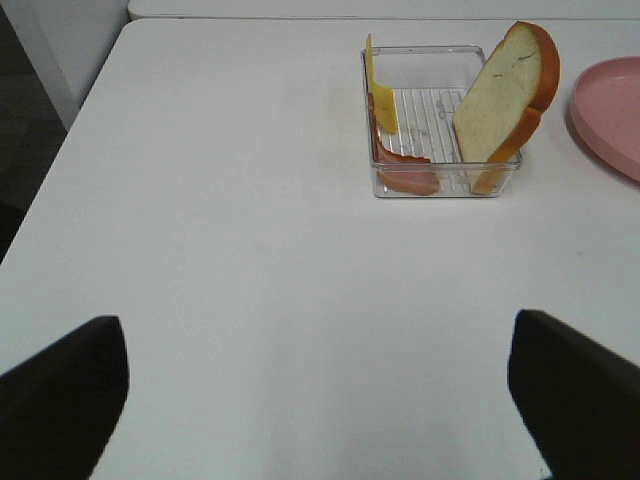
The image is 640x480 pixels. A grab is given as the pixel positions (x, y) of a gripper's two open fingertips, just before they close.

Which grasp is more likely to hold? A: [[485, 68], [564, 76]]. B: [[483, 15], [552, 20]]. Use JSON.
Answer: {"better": "A", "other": "misses"}

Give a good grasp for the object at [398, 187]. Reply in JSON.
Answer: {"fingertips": [[479, 68], [565, 68]]}

